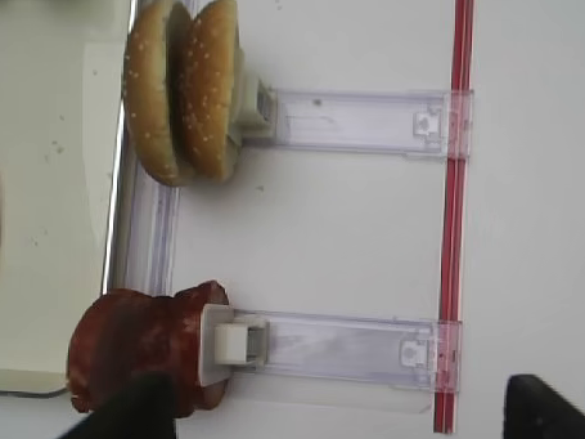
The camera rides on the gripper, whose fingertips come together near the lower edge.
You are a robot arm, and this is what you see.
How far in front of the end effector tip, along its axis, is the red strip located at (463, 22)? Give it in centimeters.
Around 28.4 cm forward.
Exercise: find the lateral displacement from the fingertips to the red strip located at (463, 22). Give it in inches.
Probably 2.8 in to the right.
